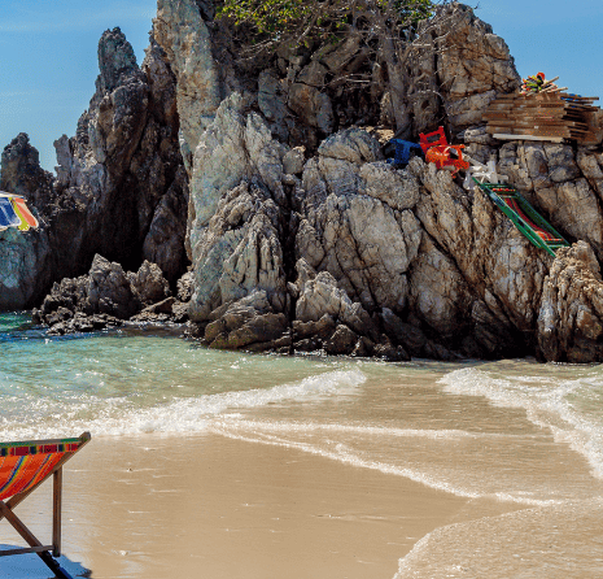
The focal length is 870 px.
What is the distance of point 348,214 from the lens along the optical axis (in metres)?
23.4

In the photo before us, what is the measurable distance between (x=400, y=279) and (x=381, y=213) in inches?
71.3

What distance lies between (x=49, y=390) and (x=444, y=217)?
11.5 metres

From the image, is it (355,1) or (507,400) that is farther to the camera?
(355,1)

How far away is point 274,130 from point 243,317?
7.07m

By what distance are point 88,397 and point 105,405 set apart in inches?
34.4

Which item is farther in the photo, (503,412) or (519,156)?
(519,156)

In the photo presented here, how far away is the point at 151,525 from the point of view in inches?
327

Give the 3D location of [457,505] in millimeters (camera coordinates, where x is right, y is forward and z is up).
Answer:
(1560, 9171, -2181)

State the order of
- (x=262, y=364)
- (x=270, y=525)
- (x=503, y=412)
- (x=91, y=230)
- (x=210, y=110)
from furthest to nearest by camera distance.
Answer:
1. (x=91, y=230)
2. (x=210, y=110)
3. (x=262, y=364)
4. (x=503, y=412)
5. (x=270, y=525)

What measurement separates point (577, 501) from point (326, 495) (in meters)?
2.55

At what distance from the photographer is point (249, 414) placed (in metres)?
14.3

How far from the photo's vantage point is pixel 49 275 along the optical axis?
3311 cm

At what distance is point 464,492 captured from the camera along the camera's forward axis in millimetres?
9674

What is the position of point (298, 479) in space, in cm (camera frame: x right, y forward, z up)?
(-4, 1012, -216)

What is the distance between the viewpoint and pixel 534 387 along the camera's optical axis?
17.3m

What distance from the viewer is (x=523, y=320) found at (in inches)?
881

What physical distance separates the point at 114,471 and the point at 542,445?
18.8ft

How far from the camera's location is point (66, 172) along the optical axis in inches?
1366

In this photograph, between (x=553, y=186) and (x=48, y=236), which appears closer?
(x=553, y=186)

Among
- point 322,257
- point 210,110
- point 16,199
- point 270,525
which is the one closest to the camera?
point 16,199

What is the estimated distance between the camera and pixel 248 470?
10560 mm

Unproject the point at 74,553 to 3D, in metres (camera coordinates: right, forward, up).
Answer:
(-1.93, 7.37, -2.24)
